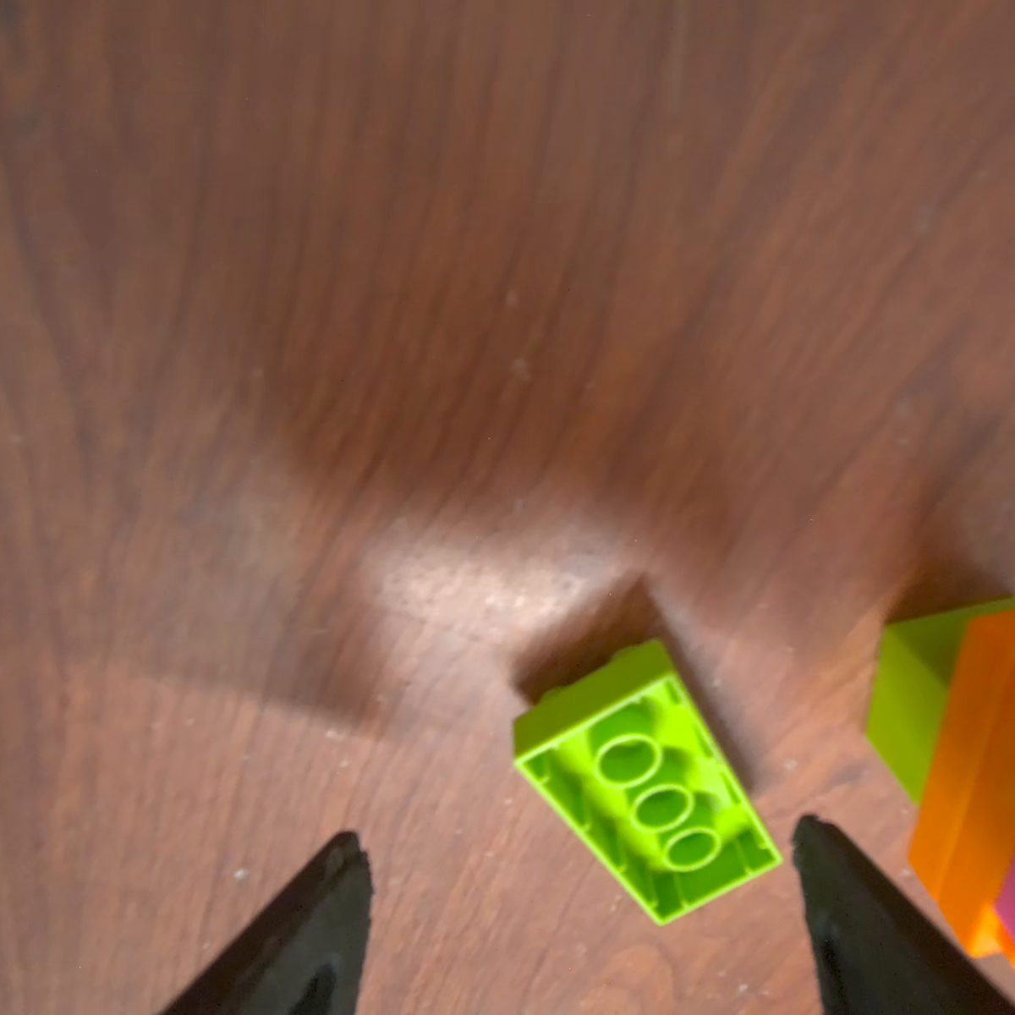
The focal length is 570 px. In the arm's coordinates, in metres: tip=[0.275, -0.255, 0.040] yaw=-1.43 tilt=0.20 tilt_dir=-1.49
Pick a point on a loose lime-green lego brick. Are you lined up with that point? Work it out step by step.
Loose lime-green lego brick: at (646, 781)
Going straight down, the gripper lands at: (574, 759)
Offset right in the image ~ 0.016 m
Offset up in the image ~ -0.010 m
Image right, in the arm's axes = (cos(yaw), sin(yaw)) = (cos(-1.43), sin(-1.43)) = (0.140, -0.990)
Image up, in the arm's axes = (-sin(yaw), cos(yaw)) = (0.990, 0.140)
Move = offset right * image right + offset up * image up = 0.016 * (0.140, -0.990) + (-0.010) * (0.990, 0.140) = (-0.008, -0.017) m
Target = tip + move = (0.275, -0.255) + (-0.008, -0.017) = (0.267, -0.272) m
Distance to move = sqrt((-0.008)**2 + (-0.017)**2) = 0.019 m
Lined up (within 0.02 m)? 0.019 < 0.02, so yes
